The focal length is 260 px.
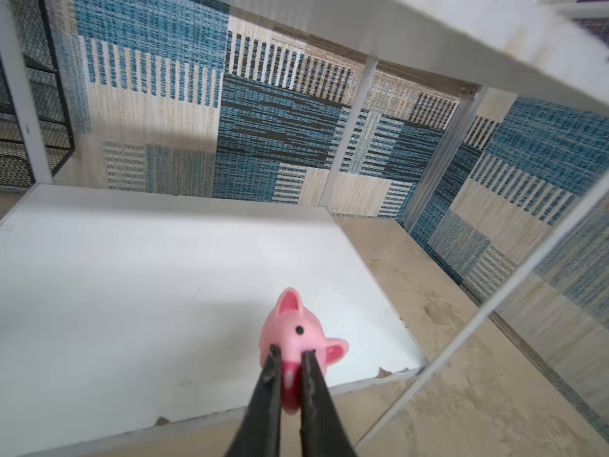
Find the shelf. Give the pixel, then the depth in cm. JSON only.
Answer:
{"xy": [120, 277], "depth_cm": 16.7}

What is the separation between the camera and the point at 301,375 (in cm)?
8.8

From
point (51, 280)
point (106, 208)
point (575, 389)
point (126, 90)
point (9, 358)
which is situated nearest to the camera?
point (9, 358)

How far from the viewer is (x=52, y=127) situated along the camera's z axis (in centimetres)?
38.6

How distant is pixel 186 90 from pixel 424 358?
1.662ft

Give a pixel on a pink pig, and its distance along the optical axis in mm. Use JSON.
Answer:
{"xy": [295, 328], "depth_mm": 99}

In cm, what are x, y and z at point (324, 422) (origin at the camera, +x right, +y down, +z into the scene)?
(0.5, 4.4, 6.4)

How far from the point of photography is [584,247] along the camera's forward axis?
45.5 cm

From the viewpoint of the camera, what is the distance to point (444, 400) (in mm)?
361

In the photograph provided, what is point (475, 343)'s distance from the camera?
0.47 meters

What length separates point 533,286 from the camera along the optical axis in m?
0.52

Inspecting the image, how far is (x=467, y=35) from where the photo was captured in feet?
0.21

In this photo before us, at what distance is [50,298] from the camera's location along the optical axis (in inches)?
5.62

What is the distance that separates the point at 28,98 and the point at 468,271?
0.78 meters

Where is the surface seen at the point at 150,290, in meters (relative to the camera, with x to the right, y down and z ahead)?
(-0.103, 0.038, 0.167)

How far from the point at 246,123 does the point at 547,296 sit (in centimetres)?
65.2

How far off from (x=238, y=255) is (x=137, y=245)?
7.7 cm

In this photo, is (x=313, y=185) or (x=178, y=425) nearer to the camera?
(x=178, y=425)
